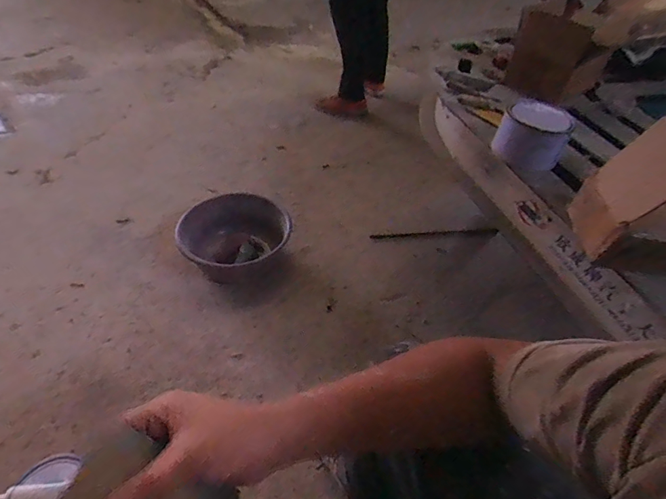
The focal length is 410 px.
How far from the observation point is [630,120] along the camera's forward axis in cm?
101.0

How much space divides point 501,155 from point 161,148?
1.484 metres

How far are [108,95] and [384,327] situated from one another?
1.997m

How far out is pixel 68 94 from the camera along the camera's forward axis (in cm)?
221.7

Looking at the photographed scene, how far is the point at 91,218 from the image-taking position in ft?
4.920

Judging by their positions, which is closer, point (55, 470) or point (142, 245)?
point (55, 470)

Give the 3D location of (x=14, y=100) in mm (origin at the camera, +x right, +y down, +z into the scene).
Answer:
(-1610, -756, 2089)

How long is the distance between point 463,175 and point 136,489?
3.185 feet

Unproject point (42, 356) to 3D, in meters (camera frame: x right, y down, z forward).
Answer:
(-0.766, 0.281, 1.089)

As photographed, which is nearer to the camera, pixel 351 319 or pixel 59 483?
pixel 59 483

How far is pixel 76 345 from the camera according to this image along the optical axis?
1120mm

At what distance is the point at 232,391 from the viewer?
107.3cm

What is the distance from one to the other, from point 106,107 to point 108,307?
1.477 m

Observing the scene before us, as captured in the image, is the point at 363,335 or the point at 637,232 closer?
the point at 637,232

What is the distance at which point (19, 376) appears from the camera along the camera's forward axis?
3.430 feet

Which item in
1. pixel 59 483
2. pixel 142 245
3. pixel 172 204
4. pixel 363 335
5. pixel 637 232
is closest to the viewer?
pixel 637 232

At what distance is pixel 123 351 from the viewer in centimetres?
111.5

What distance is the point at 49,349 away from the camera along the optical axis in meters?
1.103

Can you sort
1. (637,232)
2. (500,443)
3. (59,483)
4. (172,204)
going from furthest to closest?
1. (172,204)
2. (59,483)
3. (637,232)
4. (500,443)

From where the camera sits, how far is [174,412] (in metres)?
0.331

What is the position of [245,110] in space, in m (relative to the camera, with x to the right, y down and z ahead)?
(-0.449, -0.713, 2.112)

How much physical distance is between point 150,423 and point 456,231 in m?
1.480

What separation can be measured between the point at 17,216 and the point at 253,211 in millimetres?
832
